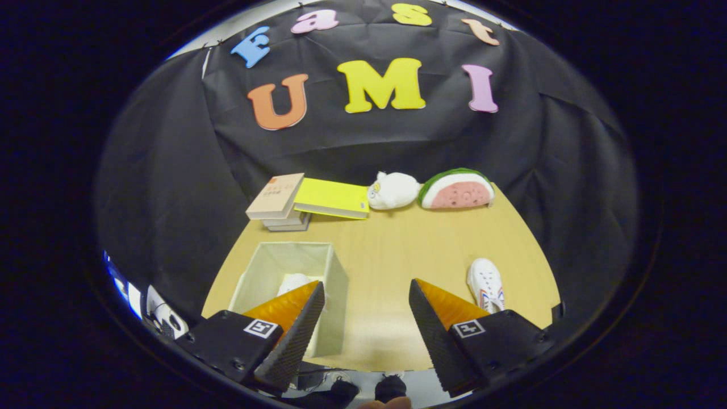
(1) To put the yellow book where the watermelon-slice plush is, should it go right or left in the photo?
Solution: right
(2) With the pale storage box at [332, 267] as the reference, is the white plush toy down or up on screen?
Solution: up
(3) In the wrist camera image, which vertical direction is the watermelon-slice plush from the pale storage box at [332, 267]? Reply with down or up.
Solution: up
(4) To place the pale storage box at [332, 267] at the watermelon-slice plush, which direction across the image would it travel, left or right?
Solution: right
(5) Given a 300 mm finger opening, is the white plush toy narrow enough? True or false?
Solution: True
